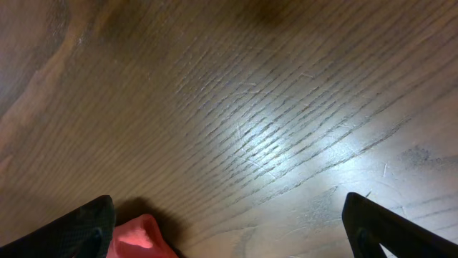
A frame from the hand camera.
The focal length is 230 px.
| the red cloth seen at (137, 241) left/right of gripper | Left |
| approach-axis distance from the jaw tips to the red cloth seen at (137, 241) | 7 centimeters |
